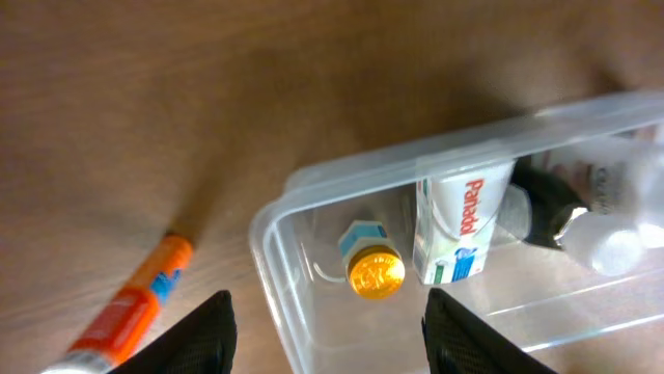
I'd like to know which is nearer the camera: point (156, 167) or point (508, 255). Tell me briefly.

The nearer to the camera, of point (156, 167) and point (508, 255), is point (156, 167).

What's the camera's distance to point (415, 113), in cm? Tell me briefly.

The camera sees point (415, 113) at a depth of 25.8cm.

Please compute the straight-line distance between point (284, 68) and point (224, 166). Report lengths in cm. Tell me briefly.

distance from point (284, 68) to point (224, 166) is roughly 8.7cm

